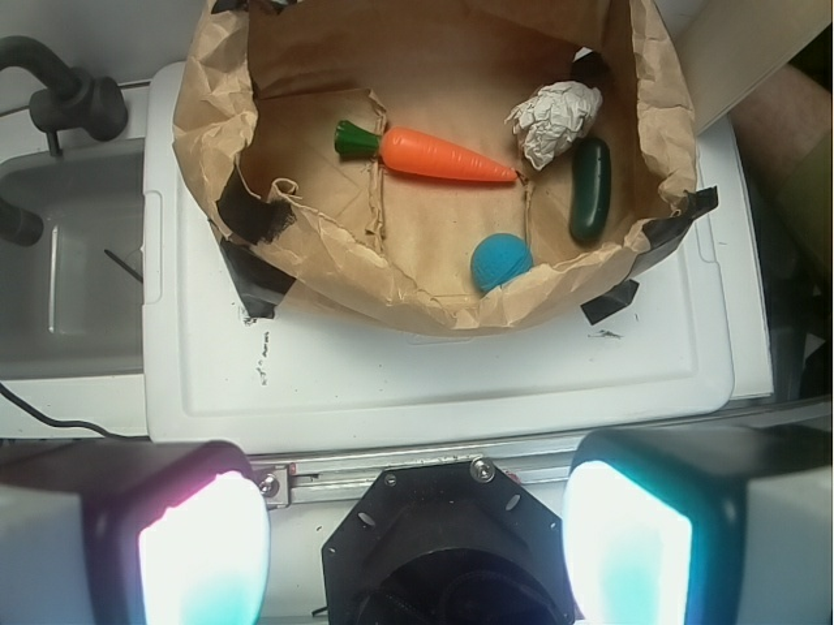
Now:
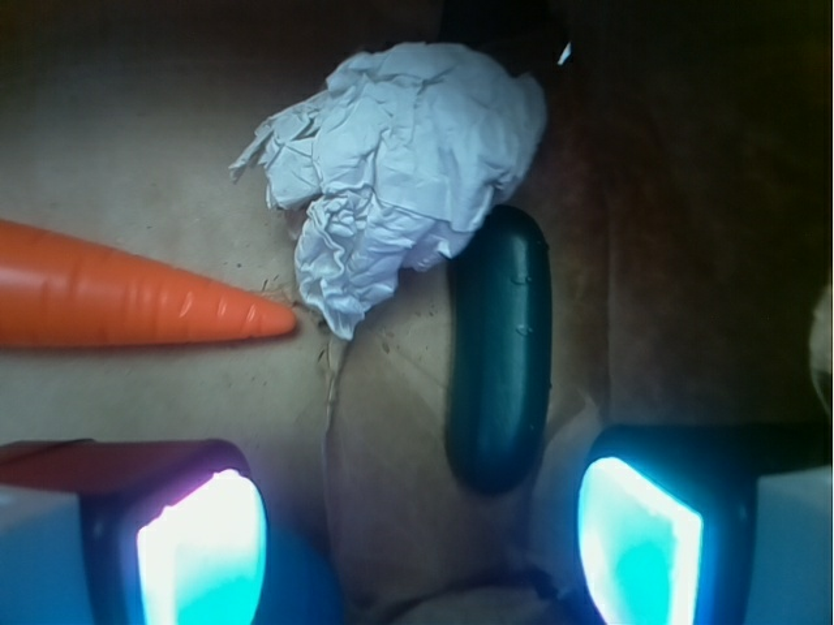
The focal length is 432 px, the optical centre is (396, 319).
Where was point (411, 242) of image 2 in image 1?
[559, 135]
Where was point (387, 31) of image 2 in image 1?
[548, 76]
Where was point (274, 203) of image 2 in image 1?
[518, 128]
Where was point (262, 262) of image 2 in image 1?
[501, 159]
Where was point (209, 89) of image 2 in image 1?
[483, 100]
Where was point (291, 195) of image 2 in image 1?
[525, 124]
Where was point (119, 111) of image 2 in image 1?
[453, 108]
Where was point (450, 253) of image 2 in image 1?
[570, 140]
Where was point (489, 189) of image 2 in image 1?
[581, 118]
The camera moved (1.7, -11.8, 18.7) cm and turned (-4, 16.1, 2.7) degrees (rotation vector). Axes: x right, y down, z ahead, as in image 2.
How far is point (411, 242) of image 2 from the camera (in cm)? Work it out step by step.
Match in image 1: (559, 135)
Lens distortion: small
Without the rotation = (559, 135) rotated by (4, -16.1, -2.7) degrees = (424, 106)
Disparity in y = 106 − 242 = -136 px
Pixels from centre = 106 − 319 = -213 px
Depth = (focal length × move down − pixels from centre × move ahead) / disparity = (432 × (-11.8) − (-213) × 18.7) / (-136) = (-5097.6 − (-3983.1)) / (-136) = -1114.5 / (-136) = 8.2 cm
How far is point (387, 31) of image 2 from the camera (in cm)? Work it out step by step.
Match in image 1: (548, 76)
Lens distortion: too large to triangulate
Estimated depth ≈ 11.4 cm
